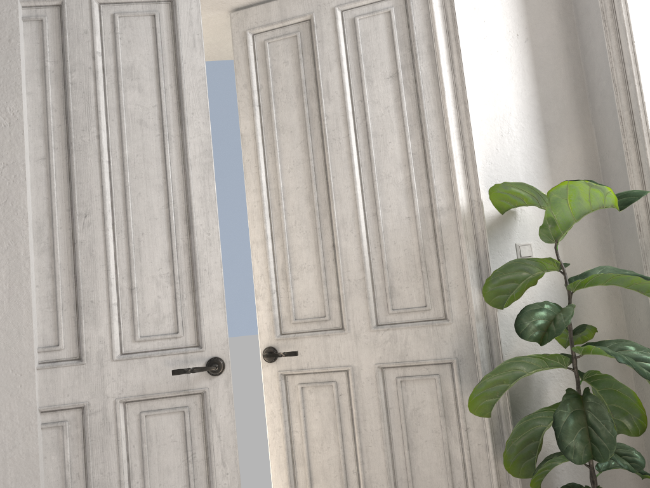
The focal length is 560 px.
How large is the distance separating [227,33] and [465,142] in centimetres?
159

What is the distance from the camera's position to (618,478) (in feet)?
8.16

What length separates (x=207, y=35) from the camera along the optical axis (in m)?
3.28

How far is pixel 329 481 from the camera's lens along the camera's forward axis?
2.68 metres

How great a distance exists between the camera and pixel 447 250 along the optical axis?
258cm

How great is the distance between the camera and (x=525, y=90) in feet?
8.76

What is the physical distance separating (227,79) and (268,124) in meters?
38.8

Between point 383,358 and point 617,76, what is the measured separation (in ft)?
5.28

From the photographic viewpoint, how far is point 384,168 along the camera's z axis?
2.71m

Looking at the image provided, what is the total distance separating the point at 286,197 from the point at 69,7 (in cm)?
130

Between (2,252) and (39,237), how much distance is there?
0.15 m

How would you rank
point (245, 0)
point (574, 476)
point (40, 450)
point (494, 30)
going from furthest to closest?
point (245, 0) > point (494, 30) > point (574, 476) > point (40, 450)

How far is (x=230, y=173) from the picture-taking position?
4213cm

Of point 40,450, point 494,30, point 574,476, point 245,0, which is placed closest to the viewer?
point 40,450

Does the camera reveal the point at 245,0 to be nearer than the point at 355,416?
No

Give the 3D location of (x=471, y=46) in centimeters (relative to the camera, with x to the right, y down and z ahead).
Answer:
(69, -96, 267)

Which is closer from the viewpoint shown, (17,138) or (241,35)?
(17,138)

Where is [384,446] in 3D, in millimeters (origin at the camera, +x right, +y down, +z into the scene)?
(276, 907, 2588)

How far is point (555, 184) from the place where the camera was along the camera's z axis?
2627 mm

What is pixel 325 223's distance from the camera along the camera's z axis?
2.78 m

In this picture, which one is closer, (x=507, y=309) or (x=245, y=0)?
(x=507, y=309)

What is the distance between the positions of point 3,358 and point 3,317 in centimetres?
17

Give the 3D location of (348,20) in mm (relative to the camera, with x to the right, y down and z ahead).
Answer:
(119, -1144, 2826)
